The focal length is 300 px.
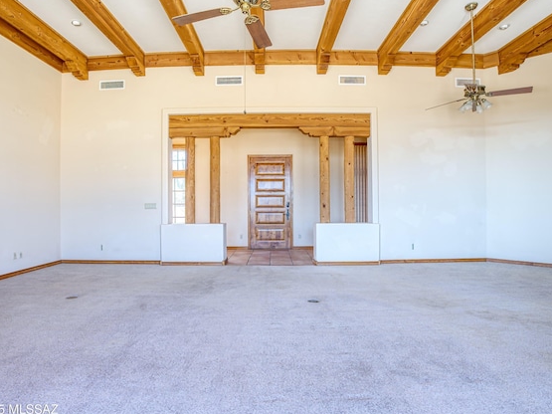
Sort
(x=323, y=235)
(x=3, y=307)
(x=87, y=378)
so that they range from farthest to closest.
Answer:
1. (x=323, y=235)
2. (x=3, y=307)
3. (x=87, y=378)

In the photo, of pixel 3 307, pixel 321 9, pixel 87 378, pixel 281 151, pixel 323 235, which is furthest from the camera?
pixel 281 151

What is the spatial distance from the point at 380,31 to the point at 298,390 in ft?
17.7

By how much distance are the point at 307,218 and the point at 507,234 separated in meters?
4.13

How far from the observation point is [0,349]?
7.63 feet

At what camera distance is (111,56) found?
18.9 feet

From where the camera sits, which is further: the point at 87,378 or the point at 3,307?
the point at 3,307

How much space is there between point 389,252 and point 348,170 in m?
1.76

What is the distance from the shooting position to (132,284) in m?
4.29

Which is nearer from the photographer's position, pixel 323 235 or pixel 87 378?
pixel 87 378

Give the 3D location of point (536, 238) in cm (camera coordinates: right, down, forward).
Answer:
(472, 57, 526)

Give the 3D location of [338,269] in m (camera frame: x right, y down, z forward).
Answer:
(1.11, 1.09, 5.22)

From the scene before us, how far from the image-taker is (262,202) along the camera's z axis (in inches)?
299

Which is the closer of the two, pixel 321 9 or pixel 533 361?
pixel 533 361

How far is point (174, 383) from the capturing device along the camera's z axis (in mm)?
1859

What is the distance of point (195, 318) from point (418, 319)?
2151 mm

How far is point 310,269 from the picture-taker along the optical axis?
5226mm

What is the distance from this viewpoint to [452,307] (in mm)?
3173

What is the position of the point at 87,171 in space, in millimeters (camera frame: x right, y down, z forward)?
(-3648, -685, 5876)

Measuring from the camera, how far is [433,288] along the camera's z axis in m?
3.92

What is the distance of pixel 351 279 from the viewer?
4503 mm

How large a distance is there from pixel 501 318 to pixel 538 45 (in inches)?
194

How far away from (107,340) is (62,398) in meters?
0.74
